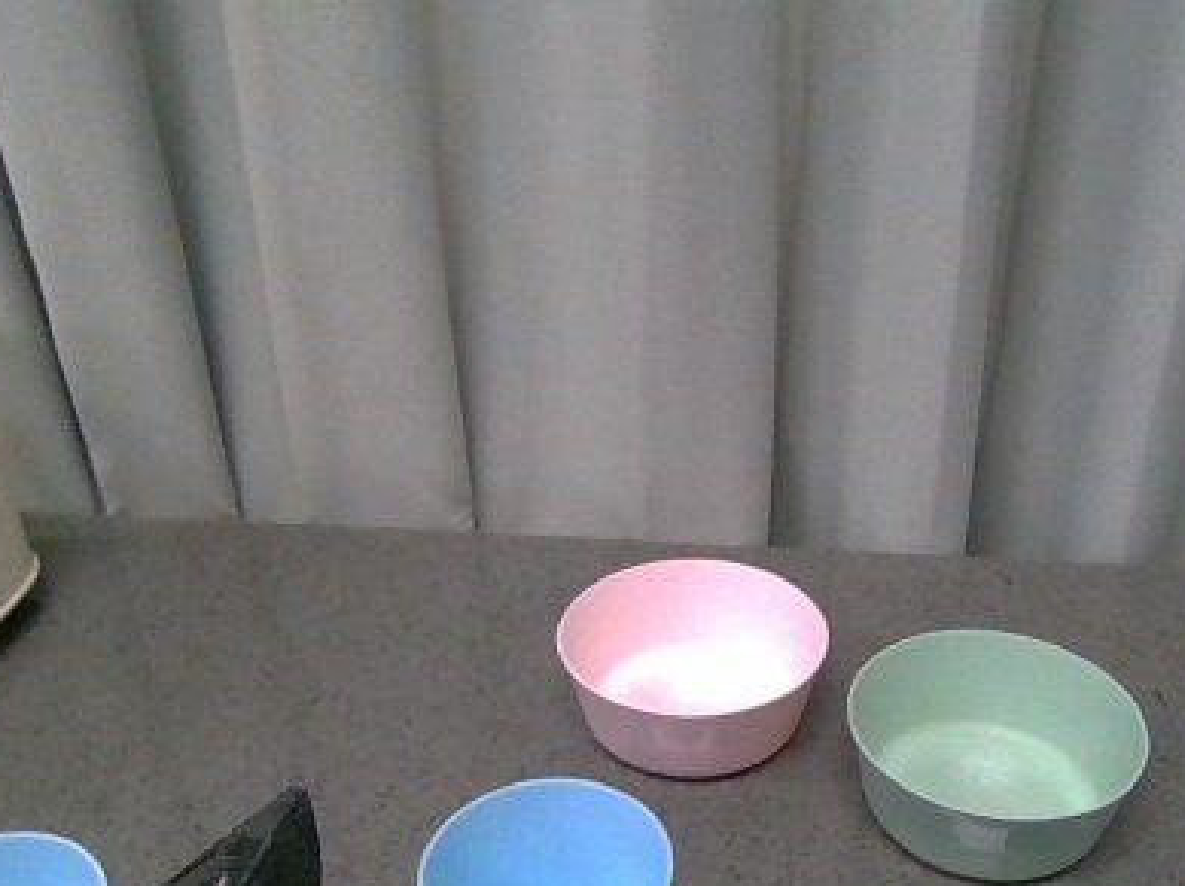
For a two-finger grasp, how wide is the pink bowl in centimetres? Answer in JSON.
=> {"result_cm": 11.1}
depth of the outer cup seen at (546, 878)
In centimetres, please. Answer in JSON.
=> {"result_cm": 40.9}
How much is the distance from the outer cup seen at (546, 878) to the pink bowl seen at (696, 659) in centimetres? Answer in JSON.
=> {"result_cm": 19.2}
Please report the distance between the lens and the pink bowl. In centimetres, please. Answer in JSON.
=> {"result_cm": 58.5}
